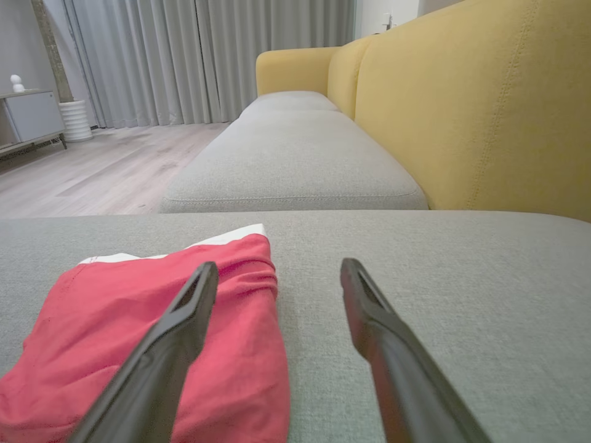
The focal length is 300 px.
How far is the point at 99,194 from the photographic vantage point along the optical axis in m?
1.601

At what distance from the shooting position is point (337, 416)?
6.39 inches

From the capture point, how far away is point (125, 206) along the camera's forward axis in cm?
143.3

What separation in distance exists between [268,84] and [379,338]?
2893 millimetres

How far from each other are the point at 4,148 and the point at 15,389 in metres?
2.715

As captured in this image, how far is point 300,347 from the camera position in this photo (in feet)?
0.663

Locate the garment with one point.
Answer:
(138, 332)

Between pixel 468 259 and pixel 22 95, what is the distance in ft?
10.084

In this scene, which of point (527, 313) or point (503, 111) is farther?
point (503, 111)

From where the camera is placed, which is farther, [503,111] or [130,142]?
[130,142]

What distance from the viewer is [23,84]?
8.439 ft

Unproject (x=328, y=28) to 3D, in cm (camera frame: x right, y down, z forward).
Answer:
(33.5, -199.0, 330.9)

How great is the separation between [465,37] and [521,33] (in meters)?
0.122

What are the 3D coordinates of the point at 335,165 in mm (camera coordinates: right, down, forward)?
(85, -120, 677)

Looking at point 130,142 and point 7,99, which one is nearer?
point 7,99

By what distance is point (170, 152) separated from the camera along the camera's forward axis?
2398 millimetres

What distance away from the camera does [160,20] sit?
3214 millimetres

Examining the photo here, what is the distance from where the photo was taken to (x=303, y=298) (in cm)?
24.5
